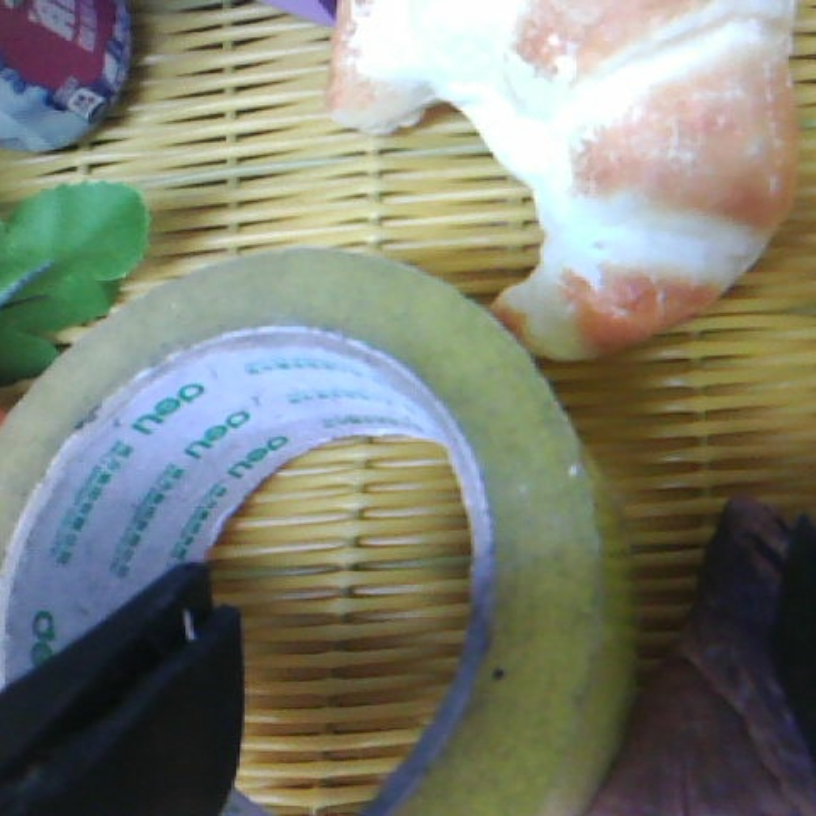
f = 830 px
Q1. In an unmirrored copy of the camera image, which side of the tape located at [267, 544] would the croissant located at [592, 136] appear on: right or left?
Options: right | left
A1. right

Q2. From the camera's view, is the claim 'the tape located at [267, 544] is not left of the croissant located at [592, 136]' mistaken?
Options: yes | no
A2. yes

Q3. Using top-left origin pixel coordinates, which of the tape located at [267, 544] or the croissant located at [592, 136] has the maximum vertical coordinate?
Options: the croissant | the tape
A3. the tape

